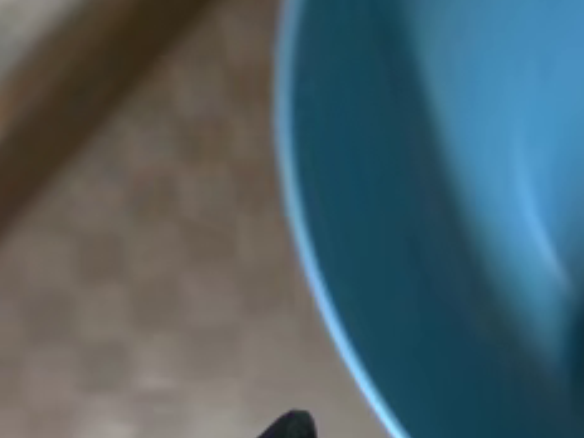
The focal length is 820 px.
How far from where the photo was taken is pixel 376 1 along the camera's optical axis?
6.62 inches

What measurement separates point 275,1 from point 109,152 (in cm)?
5.4

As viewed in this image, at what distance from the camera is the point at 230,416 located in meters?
0.187

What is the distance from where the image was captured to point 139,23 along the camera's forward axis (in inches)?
8.13

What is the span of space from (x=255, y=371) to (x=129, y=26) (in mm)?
87

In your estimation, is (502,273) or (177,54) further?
(177,54)

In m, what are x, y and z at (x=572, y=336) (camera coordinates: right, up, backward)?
(0.060, -0.025, -0.168)

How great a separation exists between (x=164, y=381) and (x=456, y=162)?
81mm

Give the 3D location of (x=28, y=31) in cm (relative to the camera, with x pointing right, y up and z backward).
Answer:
(-5.9, 4.4, -20.4)

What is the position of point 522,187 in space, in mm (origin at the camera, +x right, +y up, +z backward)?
(52, 7, -178)

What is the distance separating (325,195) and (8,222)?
3.69 inches

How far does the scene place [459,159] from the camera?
0.589 feet

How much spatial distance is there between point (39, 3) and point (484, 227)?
0.114 metres

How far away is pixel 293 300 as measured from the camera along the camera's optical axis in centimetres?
18.9

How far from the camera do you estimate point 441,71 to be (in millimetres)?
181

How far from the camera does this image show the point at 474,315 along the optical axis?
0.165 meters

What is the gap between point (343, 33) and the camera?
160 millimetres

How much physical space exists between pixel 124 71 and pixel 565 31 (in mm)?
106

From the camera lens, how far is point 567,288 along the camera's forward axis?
0.561 feet

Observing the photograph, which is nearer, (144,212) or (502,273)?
(502,273)
